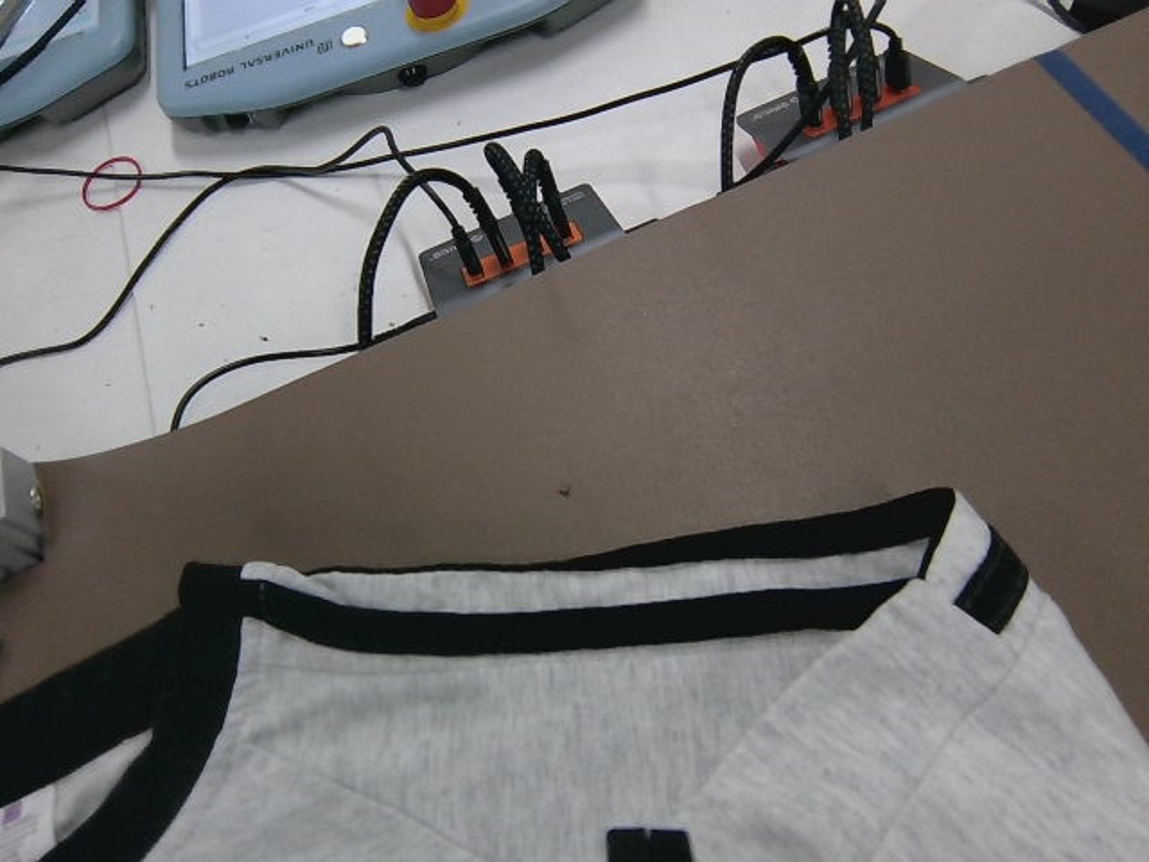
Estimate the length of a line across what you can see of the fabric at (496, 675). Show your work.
Actual size ~ 27.7 cm
Opposite edges: (52, 675), (1103, 675)
Apparent size = 1103 - 52 = 1051 px
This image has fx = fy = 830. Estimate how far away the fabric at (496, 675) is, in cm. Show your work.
Depth = focal length * actual size / apparent size = 830 * 27.7 / 1051 = 21.9 cm
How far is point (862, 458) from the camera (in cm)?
23.7
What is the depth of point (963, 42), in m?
0.442
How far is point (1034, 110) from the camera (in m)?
0.284
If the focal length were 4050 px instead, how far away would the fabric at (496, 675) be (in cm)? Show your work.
Depth = focal length * actual size / apparent size = 4050 * 27.7 / 1051 = 106.7 cm
